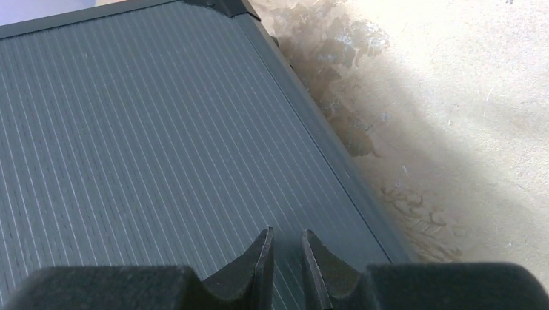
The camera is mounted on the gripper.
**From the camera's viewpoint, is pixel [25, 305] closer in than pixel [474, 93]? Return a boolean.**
true

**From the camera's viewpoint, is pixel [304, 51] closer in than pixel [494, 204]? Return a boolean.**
false

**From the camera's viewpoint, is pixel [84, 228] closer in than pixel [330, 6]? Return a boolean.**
true

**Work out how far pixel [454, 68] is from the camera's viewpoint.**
About 21.3 centimetres.

